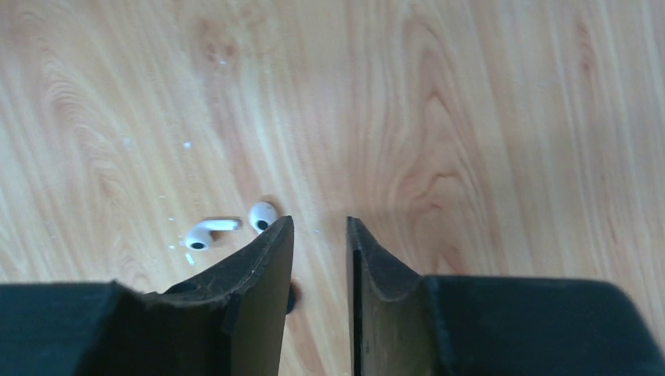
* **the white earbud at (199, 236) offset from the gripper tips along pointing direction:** 2.3 cm
